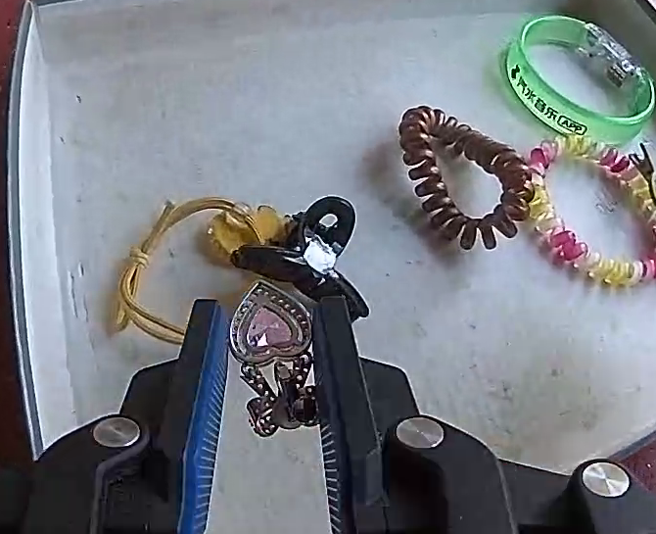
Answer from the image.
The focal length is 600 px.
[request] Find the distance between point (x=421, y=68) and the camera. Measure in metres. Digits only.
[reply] 0.249
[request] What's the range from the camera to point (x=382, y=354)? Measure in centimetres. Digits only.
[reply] 18.4
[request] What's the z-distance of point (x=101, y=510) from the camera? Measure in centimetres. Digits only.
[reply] 6.5
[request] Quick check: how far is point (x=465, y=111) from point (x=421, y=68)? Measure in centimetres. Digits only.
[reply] 2.9
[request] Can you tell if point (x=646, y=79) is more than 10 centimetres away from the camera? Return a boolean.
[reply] true
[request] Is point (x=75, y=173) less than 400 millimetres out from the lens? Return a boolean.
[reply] true
